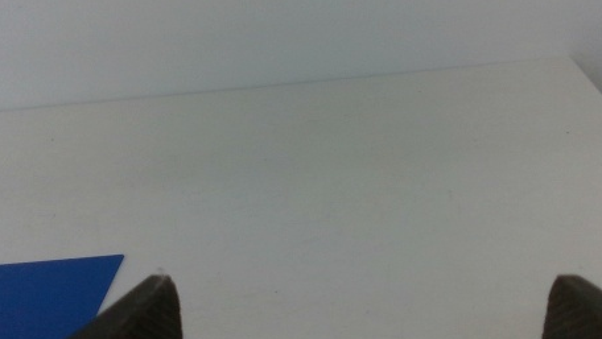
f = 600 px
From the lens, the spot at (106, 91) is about 66 centimeters away.
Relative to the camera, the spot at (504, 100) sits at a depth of 56 centimeters.
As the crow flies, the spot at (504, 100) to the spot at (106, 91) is 42 centimeters.
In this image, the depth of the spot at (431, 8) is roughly 60 centimeters.
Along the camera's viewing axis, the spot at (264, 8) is 61 centimeters out.
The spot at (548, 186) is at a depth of 43 centimeters.
